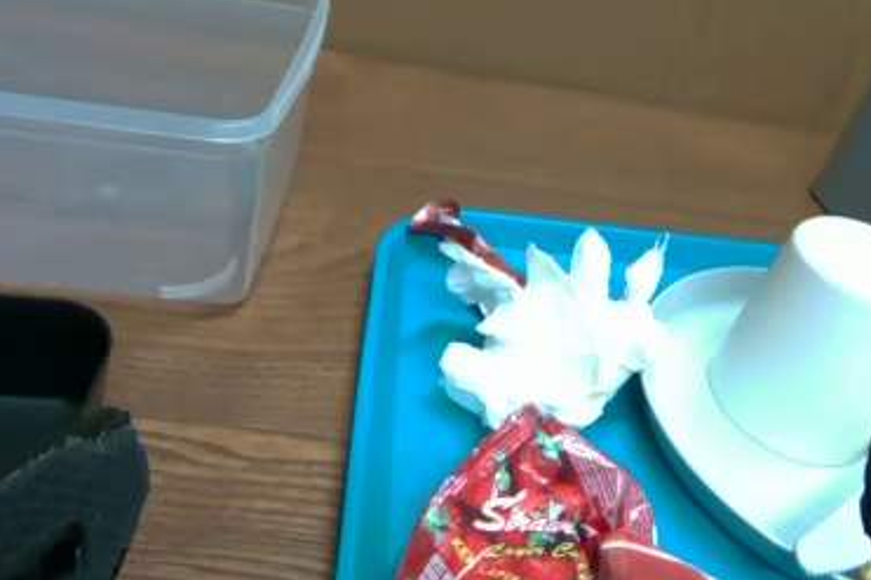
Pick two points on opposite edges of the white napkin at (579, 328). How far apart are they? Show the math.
Real size: about 7.5 cm
Endpoints: (480, 328), (663, 328)
Apparent size = 663 - 480 = 183 px
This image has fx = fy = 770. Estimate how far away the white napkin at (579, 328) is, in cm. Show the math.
Depth = focal length * real size / apparent size = 770 * 7.5 / 183 = 31.6 cm
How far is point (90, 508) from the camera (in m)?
0.08
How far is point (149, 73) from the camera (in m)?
0.44
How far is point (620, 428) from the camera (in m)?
0.31
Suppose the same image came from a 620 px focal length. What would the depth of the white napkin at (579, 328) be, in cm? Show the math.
Depth = focal length * real size / apparent size = 620 * 7.5 / 183 = 25.4 cm
